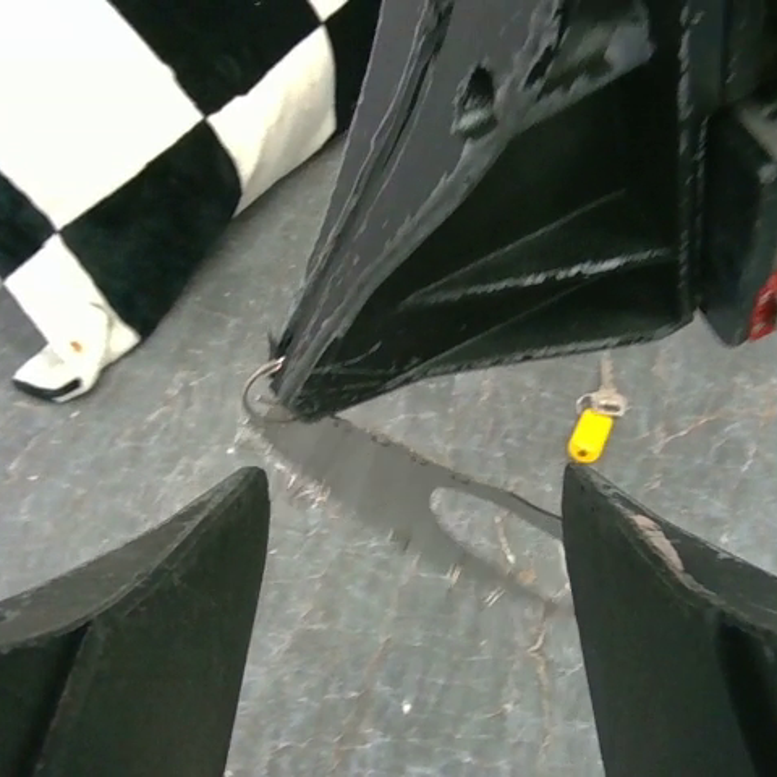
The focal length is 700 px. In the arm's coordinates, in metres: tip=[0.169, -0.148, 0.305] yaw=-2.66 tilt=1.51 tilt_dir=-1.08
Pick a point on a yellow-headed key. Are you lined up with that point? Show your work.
Yellow-headed key: at (593, 428)
Where the gripper would land if it went straight down: (492, 737)
Offset right in the picture: about 0.085 m
Offset up in the picture: about 0.195 m
Picture right, in the arm's axes = (cos(yaw), sin(yaw)) = (cos(-2.66), sin(-2.66)) = (-0.886, -0.463)
Picture up, in the arm's axes = (-sin(yaw), cos(yaw)) = (0.463, -0.886)
Move = offset right * picture right + offset up * picture up = 0.085 * (-0.886, -0.463) + 0.195 * (0.463, -0.886) = (0.015, -0.212) m
Target = tip + move = (0.169, -0.148) + (0.015, -0.212) = (0.184, -0.360) m
Length of the move = sqrt(0.015^2 + (-0.212)^2) = 0.213 m
Lined up (within 0.02 m)? 0.213 >= 0.02, so no
